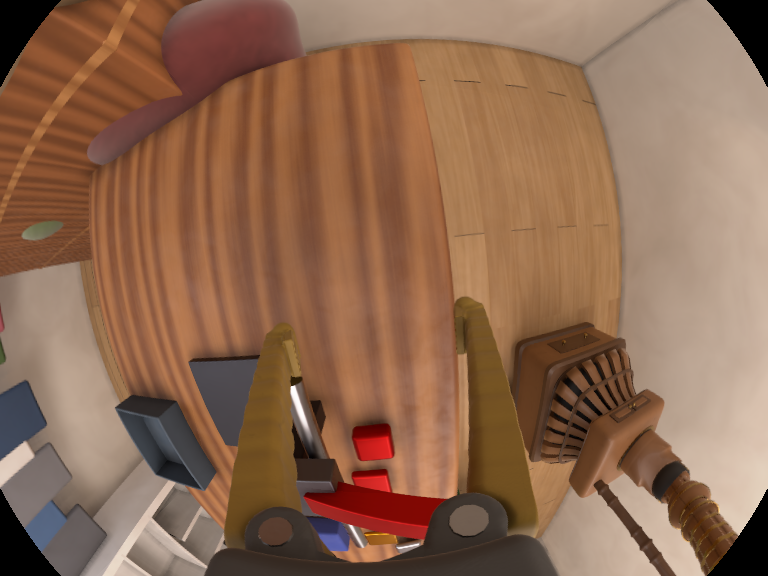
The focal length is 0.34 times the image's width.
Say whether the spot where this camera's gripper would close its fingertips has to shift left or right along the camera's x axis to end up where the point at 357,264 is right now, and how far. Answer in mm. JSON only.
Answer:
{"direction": "left", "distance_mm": 22}

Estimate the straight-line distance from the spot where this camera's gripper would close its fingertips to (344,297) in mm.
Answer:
84

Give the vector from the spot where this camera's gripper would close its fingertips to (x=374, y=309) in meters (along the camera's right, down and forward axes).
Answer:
(-0.003, -0.014, 0.073)

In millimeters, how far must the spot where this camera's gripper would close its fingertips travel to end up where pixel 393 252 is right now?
102

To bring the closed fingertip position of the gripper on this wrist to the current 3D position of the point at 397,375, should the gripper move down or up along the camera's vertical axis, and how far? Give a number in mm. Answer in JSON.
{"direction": "down", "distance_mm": 73}

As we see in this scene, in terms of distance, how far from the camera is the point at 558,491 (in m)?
1.46

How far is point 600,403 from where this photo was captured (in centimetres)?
66.8

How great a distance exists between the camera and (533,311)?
1131 mm

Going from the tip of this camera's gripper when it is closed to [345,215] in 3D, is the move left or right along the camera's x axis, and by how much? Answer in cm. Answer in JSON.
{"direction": "left", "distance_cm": 3.5}

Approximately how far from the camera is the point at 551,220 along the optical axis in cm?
105.4

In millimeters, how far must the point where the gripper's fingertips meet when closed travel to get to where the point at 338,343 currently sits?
97

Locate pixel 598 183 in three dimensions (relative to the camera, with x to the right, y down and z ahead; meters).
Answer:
(1.188, -0.579, 1.018)

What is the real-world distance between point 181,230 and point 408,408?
40.0 centimetres

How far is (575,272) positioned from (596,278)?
0.19m

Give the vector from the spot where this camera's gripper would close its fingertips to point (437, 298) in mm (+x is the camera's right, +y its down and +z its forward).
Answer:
(71, -26, 73)

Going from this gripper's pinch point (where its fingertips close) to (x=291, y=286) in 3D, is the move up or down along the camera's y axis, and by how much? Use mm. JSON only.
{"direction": "up", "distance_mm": 41}

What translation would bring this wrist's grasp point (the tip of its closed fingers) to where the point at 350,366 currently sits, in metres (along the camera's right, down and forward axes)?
(-0.034, 0.060, 0.086)

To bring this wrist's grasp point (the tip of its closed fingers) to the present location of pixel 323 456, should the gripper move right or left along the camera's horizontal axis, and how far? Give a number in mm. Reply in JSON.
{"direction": "left", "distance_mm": 48}

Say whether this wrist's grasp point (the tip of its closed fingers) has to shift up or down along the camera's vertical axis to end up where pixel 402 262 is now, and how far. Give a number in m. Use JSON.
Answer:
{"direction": "up", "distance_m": 0.068}

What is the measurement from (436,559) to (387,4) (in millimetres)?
1359
